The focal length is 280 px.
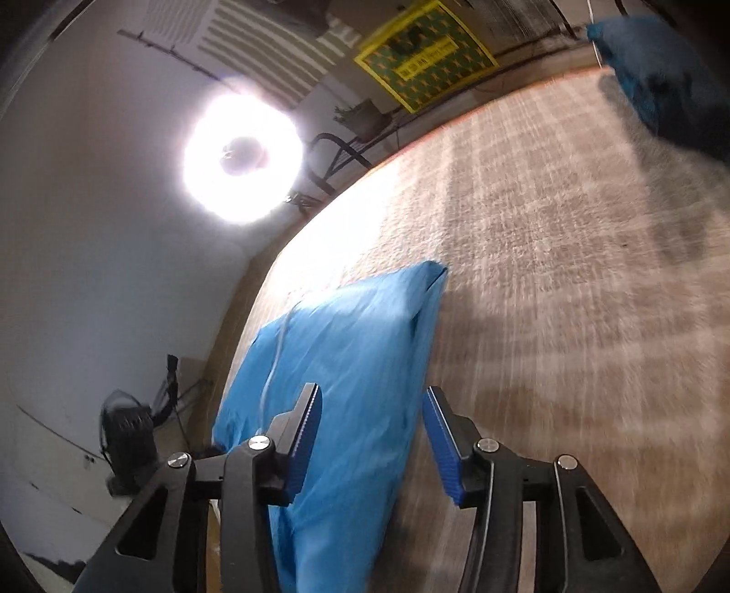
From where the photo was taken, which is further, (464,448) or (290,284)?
(290,284)

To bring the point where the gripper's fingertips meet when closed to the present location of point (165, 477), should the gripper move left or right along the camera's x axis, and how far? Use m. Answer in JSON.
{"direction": "left", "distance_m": 0.060}

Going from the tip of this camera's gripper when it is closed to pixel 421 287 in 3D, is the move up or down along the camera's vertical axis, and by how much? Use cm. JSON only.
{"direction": "up", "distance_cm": 5.4}

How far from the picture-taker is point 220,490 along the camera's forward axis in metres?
0.063

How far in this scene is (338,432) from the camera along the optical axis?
0.508 ft

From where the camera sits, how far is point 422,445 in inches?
5.87

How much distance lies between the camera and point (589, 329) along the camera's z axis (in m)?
0.108

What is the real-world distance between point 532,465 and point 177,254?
9.112 ft

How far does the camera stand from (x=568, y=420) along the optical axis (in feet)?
0.320

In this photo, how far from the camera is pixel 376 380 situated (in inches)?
6.26

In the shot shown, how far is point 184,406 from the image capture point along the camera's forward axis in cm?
202.8

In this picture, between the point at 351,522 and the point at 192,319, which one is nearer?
the point at 351,522

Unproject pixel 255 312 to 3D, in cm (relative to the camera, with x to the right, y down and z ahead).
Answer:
(-25.7, -0.5, 61.8)

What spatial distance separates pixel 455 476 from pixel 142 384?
275.0cm

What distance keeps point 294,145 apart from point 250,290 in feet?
5.696

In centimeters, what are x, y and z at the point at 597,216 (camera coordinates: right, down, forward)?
(14.6, -6.2, 12.4)

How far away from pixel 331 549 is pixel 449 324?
0.159m

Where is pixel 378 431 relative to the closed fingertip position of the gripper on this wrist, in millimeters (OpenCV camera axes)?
(6, 27, 14)

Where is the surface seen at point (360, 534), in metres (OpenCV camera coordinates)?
(-0.003, 0.119, 0.117)

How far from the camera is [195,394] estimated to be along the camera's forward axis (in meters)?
2.111

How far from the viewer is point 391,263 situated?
10.77 inches

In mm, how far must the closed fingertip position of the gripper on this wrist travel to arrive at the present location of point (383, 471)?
48

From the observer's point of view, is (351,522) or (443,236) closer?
(351,522)

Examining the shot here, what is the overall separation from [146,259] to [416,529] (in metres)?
2.743

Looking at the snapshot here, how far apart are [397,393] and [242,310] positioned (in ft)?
7.068

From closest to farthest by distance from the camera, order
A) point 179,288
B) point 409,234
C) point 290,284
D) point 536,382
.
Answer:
point 536,382
point 409,234
point 290,284
point 179,288

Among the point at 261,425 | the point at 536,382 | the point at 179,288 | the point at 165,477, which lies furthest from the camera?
the point at 179,288
